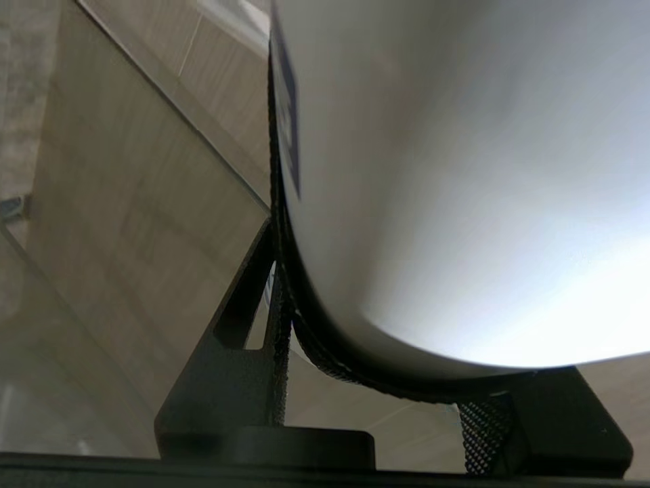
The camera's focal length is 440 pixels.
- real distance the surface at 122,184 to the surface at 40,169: 27 cm.
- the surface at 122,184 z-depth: 82 cm.
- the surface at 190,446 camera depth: 7 cm.
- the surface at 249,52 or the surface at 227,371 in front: The surface at 227,371.
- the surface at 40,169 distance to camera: 94 cm.
